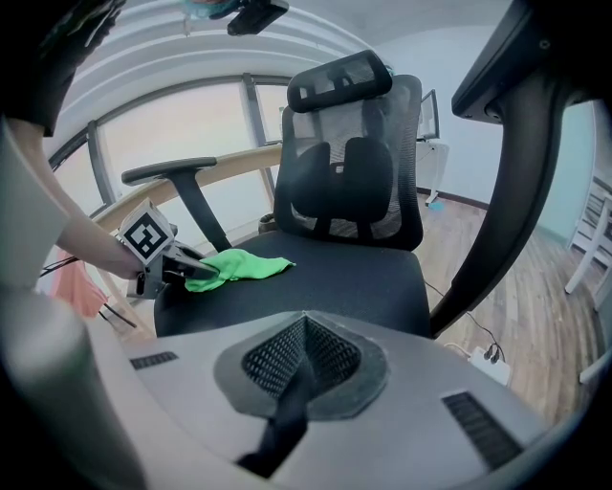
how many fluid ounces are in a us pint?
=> 16 fluid ounces
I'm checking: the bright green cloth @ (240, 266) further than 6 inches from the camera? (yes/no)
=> Yes.
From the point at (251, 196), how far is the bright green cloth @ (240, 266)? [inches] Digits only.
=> 59.7
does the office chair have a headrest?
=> yes, there's a black headrest at the top of the chair.
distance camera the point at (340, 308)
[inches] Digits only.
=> 7.2
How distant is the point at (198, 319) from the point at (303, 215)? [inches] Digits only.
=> 16.2
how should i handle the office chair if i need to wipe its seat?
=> hold the chair steady so it doesn't roll or swivel, and wipe with light, even strokes.
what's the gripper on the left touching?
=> a bright green cloth
